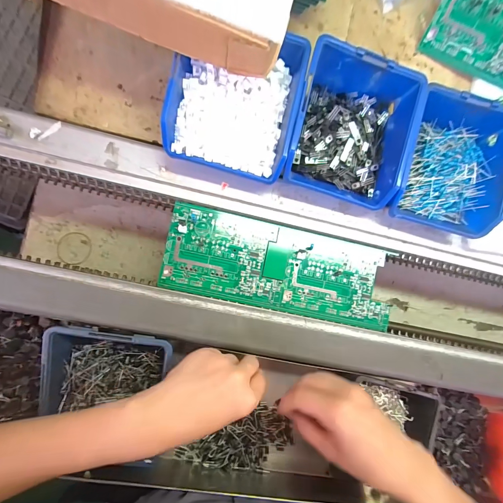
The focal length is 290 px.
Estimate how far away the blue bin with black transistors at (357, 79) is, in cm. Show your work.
Endpoints: (374, 53), (338, 198)
Real span ≈ 15.7 cm
Span in the image = √((374 - 338)² + (198 - 53)²) = 149 px
Distance = focal length × real span / span in the image = 290 × 15.7 / 149 = 30.6 cm
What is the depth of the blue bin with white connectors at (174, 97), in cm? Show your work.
Endpoints: (288, 33), (251, 180)
Real span ≈ 15.4 cm
Span in the image = √((288 - 251)² + (180 - 33)²) = 152 px
Distance = focal length × real span / span in the image = 290 × 15.4 / 152 = 29.4 cm
